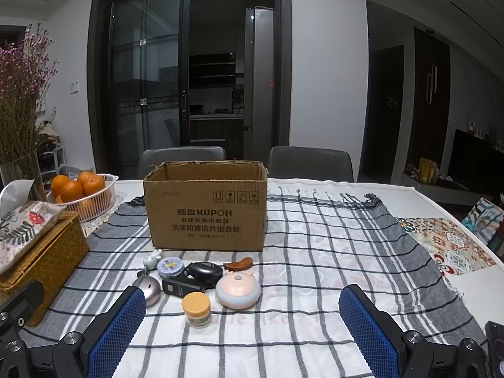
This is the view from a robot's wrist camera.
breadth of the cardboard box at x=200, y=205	226 millimeters
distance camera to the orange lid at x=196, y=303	306 millimeters
